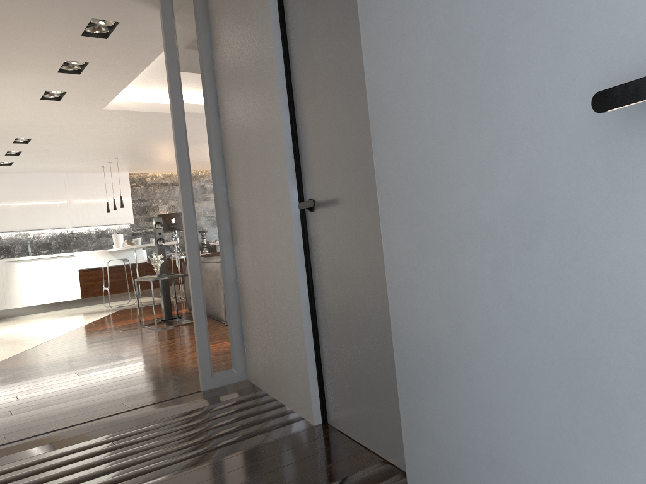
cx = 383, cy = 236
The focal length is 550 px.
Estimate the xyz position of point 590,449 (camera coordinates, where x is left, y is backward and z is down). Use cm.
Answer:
(-32, -87, 33)

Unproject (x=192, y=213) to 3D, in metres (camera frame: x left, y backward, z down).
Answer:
(1.12, -3.25, -0.13)

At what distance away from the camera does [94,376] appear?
13.0ft

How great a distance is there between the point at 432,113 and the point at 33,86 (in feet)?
17.7

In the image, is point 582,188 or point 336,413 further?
point 336,413

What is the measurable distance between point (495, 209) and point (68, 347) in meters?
5.64

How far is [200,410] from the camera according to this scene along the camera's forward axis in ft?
9.36

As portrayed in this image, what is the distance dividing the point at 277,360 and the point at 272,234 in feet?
2.14

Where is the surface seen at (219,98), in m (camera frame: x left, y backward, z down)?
(0.99, -3.35, -0.83)

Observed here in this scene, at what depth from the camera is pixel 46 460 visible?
235 cm

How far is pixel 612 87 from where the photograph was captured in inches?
27.8

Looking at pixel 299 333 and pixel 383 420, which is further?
pixel 299 333

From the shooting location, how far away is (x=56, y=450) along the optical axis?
2.47 m

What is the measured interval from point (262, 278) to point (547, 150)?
2249 millimetres

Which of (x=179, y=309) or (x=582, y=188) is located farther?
(x=179, y=309)

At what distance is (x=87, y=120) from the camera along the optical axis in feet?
21.7

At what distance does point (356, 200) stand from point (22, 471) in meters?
1.77

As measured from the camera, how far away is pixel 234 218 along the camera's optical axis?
329 cm

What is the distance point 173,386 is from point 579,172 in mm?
3207

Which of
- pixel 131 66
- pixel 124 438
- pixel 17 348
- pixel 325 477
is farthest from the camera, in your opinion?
pixel 17 348

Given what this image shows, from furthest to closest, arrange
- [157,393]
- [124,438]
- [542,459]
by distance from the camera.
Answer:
[157,393], [124,438], [542,459]

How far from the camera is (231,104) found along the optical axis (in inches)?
123

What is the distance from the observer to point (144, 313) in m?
7.87
